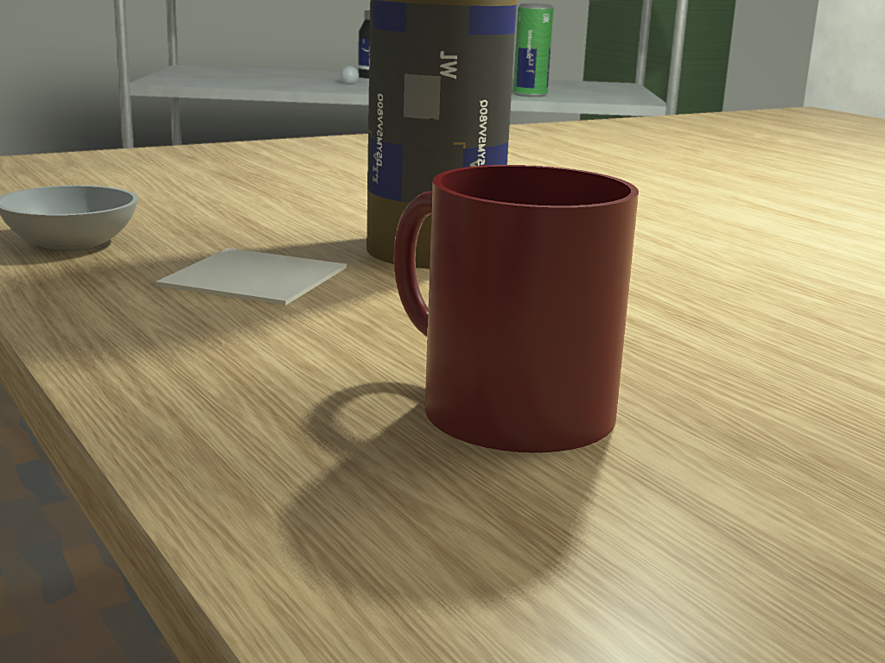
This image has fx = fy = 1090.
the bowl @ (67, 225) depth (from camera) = 65 centimeters
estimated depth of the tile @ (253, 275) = 63 centimeters
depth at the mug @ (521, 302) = 41 centimeters
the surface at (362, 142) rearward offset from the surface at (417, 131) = 45 centimeters
